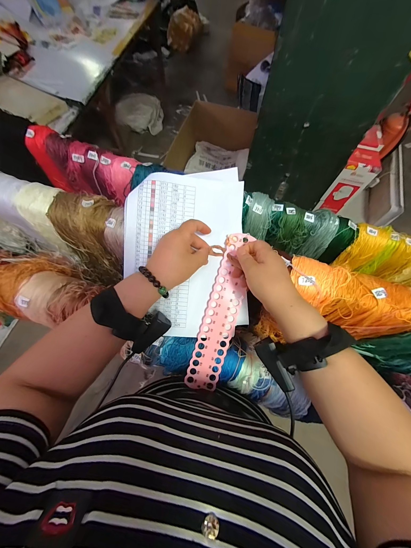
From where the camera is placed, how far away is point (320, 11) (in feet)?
1.778

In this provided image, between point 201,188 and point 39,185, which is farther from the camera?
point 39,185

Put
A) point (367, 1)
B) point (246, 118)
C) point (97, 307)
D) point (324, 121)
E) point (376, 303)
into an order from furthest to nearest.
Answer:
1. point (246, 118)
2. point (324, 121)
3. point (367, 1)
4. point (376, 303)
5. point (97, 307)

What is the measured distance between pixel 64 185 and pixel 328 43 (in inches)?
34.09

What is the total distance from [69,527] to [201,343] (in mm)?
254

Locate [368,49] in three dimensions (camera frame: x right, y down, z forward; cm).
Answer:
(45.2, -62.5, 57.3)

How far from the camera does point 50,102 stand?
3.729 ft

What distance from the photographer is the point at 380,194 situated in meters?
1.253

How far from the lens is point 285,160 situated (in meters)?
0.907

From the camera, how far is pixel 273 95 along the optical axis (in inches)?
28.39

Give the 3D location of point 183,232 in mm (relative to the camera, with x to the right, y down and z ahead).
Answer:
(-34, -65, 318)

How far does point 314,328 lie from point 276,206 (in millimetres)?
367

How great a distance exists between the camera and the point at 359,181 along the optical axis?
3.070ft

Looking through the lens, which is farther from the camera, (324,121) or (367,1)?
(324,121)

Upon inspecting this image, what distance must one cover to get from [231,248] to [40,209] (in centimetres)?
39.7

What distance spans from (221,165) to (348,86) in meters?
1.076

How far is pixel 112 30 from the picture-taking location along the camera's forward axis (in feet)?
5.119

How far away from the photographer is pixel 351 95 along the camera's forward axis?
66.4 centimetres

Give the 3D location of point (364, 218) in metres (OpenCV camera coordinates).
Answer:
(1.031, -0.358, 1.339)

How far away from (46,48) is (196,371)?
8.029 feet

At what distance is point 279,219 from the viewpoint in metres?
0.529

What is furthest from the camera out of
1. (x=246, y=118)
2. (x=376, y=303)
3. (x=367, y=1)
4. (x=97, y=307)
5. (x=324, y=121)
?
(x=246, y=118)

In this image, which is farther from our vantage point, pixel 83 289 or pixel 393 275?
pixel 393 275
